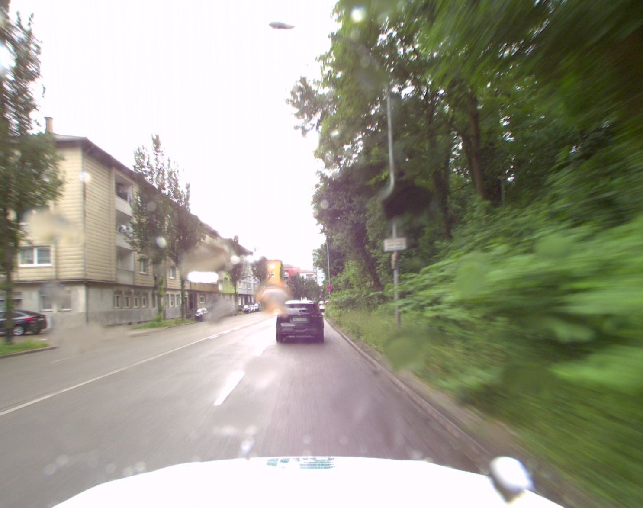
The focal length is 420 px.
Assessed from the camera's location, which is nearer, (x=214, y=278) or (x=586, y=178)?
(x=586, y=178)

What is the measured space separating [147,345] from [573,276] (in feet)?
51.2

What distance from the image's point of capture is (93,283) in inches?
1142

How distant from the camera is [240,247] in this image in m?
64.9

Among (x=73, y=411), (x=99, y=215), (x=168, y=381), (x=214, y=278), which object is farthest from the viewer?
(x=214, y=278)

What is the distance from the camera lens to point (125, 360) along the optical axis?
11493mm

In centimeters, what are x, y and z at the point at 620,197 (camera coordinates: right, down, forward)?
(598, -108, 907)

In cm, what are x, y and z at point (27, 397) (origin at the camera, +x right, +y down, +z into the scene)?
(-518, 247, 682)

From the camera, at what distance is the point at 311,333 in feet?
48.2

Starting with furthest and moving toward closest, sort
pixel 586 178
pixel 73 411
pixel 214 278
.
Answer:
pixel 214 278 → pixel 586 178 → pixel 73 411

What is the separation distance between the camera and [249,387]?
7.52 meters

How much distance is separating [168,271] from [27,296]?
17.2 metres

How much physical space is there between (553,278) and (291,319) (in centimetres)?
1136

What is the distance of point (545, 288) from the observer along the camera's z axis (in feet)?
14.2

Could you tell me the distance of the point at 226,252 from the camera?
2910 inches

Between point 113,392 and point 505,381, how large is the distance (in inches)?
252

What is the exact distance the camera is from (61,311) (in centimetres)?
2515

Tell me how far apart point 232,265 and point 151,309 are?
83.6 feet

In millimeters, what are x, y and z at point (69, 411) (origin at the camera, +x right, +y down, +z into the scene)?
(-3727, 2286, 5746)

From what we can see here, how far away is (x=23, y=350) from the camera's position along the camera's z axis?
15.0 metres

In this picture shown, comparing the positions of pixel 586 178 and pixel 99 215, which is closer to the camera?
pixel 586 178

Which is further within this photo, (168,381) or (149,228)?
(149,228)

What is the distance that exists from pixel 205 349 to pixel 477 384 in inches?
404
